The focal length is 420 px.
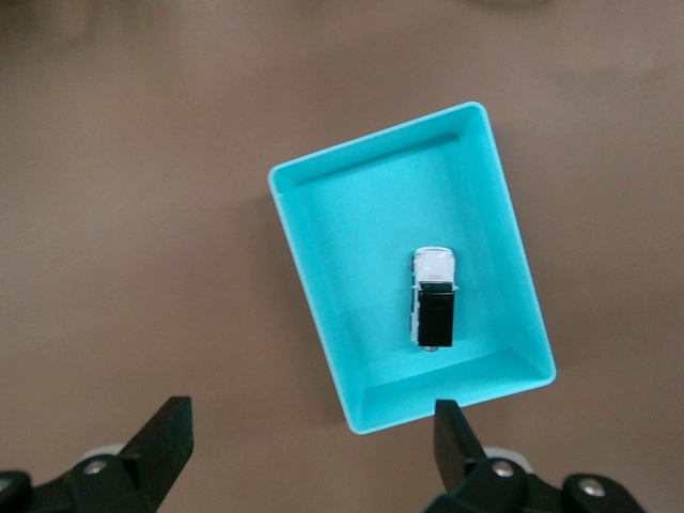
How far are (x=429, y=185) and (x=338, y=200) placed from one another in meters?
0.121

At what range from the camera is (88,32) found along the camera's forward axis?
54.4cm

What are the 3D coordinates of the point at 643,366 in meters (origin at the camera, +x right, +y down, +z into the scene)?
(0.402, 0.145, 0.551)

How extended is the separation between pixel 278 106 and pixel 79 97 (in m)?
0.273

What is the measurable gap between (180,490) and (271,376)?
231 mm

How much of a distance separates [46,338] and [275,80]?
0.493m

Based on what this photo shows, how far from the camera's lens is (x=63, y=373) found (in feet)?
1.974

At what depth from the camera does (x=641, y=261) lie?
53.5 centimetres

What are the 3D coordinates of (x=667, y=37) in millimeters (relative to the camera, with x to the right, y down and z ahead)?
(395, -270, 504)

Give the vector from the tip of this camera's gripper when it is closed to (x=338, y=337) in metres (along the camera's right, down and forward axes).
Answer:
(0.002, 0.045, 0.385)

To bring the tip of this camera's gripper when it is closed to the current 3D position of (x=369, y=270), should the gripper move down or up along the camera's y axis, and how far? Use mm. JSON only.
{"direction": "up", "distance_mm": 42}

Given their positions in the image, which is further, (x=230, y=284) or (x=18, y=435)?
(x=18, y=435)

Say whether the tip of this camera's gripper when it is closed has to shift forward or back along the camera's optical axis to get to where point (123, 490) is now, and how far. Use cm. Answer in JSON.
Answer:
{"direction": "back", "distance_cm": 6.6}

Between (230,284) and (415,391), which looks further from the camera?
(230,284)

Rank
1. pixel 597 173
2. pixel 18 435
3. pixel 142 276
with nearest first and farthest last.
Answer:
1. pixel 597 173
2. pixel 142 276
3. pixel 18 435

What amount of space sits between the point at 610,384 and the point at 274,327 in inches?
18.34

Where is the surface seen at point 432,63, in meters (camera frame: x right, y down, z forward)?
(0.112, -0.248, 0.524)

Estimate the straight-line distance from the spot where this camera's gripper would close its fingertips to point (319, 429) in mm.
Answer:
465

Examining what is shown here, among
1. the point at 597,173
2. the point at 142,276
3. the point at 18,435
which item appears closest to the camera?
the point at 597,173

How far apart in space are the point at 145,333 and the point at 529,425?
55.5cm

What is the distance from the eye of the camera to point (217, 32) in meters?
0.534

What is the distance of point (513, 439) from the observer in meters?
0.573

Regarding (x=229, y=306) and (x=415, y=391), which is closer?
(x=415, y=391)

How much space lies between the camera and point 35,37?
54.9 cm

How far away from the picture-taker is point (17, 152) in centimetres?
56.8

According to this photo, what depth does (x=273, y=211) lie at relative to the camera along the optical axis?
558 mm

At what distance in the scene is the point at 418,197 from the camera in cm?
54.6
